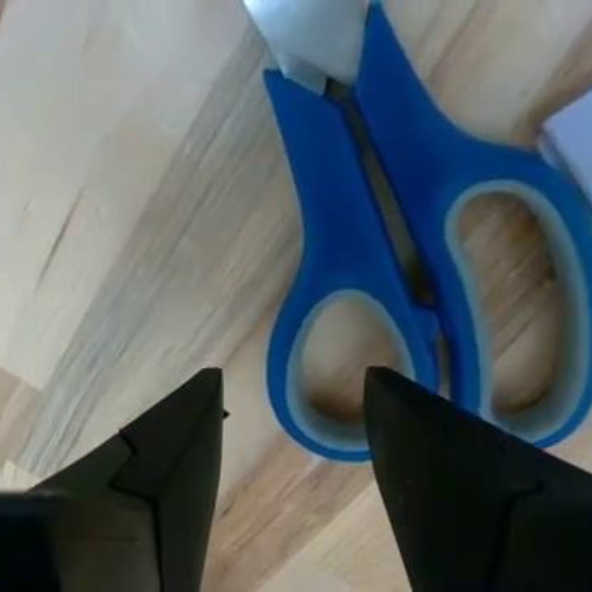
How far left/right, up/down and in/out from the fingertips is the blue scissors located at (459, 336) in centimetres?
Answer:
3.5 centimeters right, 1.0 centimeters up and 0.7 centimeters forward
